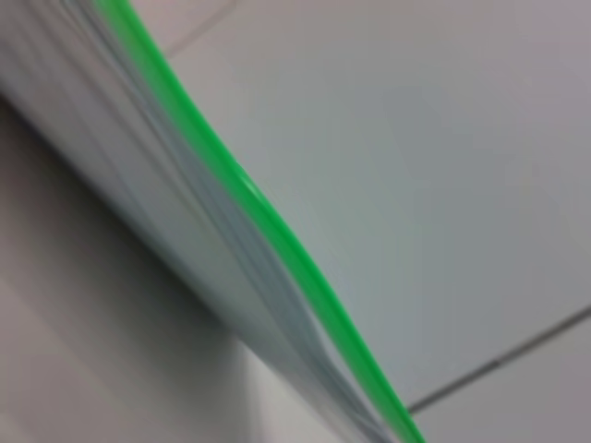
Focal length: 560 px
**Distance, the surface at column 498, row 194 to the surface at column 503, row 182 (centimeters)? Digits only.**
0.8

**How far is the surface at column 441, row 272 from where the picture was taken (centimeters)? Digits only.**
33.7

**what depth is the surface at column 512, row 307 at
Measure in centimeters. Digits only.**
32.1

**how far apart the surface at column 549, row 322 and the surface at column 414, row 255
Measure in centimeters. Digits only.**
8.3

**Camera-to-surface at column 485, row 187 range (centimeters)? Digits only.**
34.4

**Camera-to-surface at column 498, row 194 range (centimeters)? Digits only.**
34.1

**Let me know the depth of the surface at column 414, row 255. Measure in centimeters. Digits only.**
34.5

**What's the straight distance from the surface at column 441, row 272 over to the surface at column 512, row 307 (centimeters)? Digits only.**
4.3

